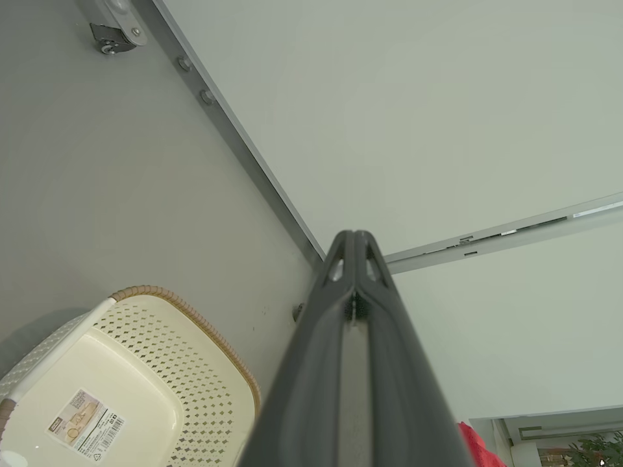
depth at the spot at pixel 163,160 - 66.2 centimetres
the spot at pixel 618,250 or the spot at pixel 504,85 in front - the spot at pixel 504,85
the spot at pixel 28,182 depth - 46.1 centimetres
